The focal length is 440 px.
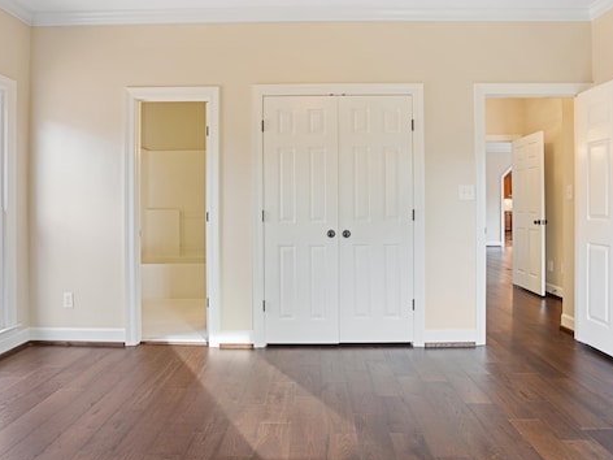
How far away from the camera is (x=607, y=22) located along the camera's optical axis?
3.51m

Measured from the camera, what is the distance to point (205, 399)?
2720 millimetres

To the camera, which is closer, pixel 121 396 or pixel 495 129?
pixel 121 396

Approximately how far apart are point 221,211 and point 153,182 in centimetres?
327

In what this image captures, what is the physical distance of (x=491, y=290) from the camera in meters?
6.01

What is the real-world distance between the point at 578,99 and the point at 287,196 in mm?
2520

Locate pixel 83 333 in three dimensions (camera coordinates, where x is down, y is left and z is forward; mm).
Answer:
(877, 1903, 3790)

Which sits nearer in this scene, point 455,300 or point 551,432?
point 551,432

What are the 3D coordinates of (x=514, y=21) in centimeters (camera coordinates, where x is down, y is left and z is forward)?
(-174, -174, 366)

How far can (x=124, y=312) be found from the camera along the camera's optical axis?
377 cm

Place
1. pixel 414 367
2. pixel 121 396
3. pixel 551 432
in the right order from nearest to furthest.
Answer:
pixel 551 432, pixel 121 396, pixel 414 367

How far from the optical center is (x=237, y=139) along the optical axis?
369cm

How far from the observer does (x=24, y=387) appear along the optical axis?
290cm

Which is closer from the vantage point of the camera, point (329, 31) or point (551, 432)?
point (551, 432)

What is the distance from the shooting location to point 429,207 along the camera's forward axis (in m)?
3.72

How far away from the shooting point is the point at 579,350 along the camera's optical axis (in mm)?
3620

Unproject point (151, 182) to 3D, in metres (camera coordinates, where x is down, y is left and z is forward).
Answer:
(-0.71, 2.31, 6.52)

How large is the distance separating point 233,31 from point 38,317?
295 centimetres

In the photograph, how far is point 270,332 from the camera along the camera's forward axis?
3740 millimetres

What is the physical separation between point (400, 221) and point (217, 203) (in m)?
1.54

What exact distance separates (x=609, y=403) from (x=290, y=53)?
329 cm

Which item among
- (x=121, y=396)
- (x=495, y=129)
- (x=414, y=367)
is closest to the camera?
(x=121, y=396)

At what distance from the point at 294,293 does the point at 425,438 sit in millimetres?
1712
